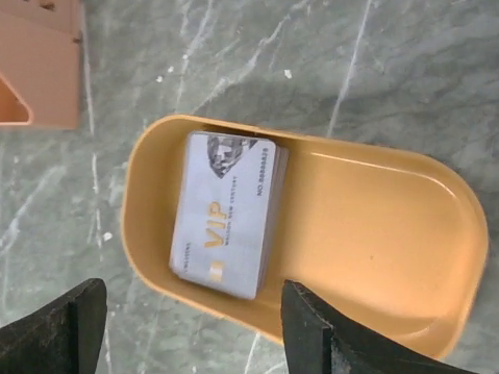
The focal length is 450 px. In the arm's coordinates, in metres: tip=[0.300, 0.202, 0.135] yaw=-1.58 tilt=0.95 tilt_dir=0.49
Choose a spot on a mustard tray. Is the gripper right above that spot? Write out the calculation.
Mustard tray: at (469, 211)
Spot straight below the gripper: (325, 255)
Offset right in the picture ≈ 0.069 m
Offset up in the picture ≈ 0.025 m
Picture right, in the arm's axes = (cos(yaw), sin(yaw)) = (cos(-1.58), sin(-1.58)) = (-0.009, -1.000)
Picture up, in the arm's axes = (-sin(yaw), cos(yaw)) = (1.000, -0.009)
Move = offset right × picture right + offset up × picture up = 0.069 × (-0.009, -1.000) + 0.025 × (1.000, -0.009) = (0.024, -0.069) m
Goal = tip + move = (0.300, 0.202) + (0.024, -0.069) = (0.324, 0.133) m
Length of the move = √(0.024² + (-0.069)²) = 0.073 m
Lined up (within 0.02 m)? 0.073 ≥ 0.02, so no
